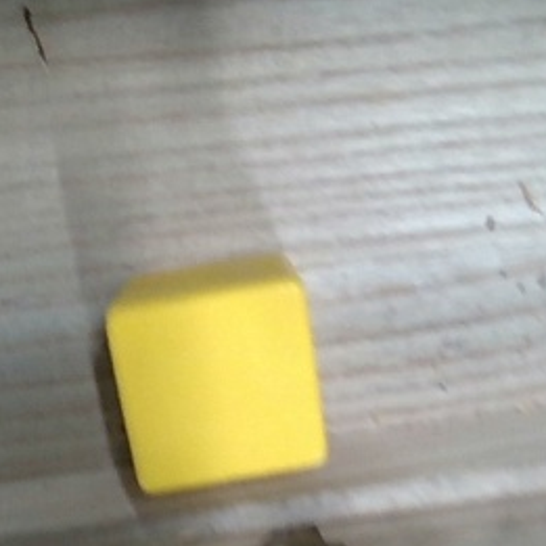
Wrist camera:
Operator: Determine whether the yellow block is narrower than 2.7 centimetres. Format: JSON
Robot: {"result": false}
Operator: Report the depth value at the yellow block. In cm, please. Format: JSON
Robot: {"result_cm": 21.7}
